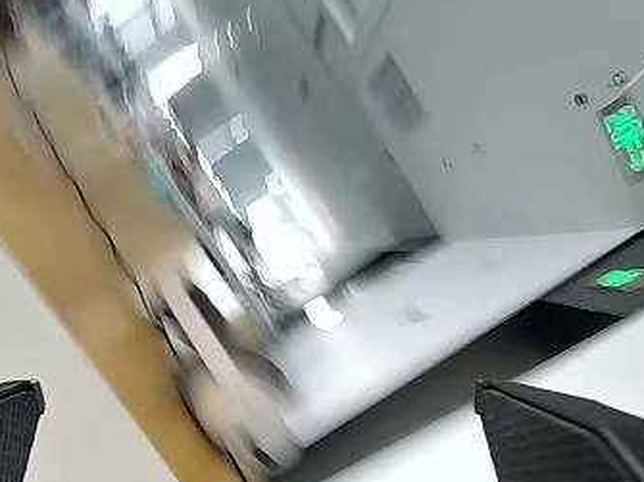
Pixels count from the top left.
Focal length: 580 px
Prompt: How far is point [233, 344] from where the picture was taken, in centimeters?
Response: Its depth is about 62.6 cm.

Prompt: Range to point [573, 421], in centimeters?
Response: Depth: 7.5 cm.

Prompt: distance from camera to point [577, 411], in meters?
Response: 0.077 m or so.

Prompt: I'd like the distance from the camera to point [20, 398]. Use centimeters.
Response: Looks like 8.8 cm.

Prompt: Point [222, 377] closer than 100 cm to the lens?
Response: Yes.

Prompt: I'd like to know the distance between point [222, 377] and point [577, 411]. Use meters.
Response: Straight line: 0.543 m.

